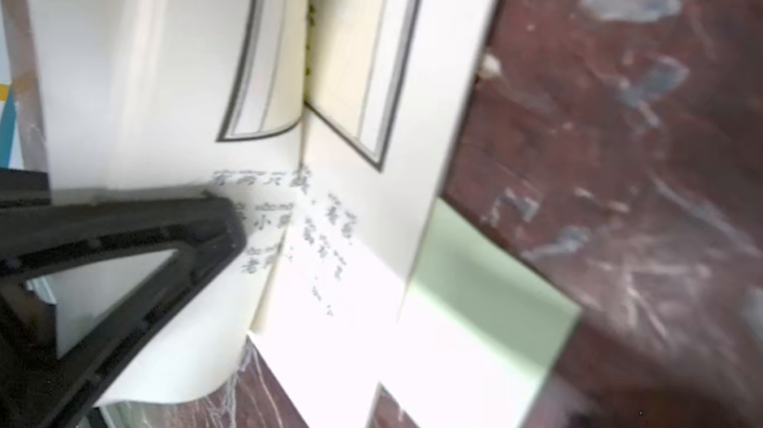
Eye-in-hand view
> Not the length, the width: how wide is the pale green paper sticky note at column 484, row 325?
I'd put it at 0.033 metres.
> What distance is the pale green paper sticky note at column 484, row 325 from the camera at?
Somewhere near 0.103 metres.
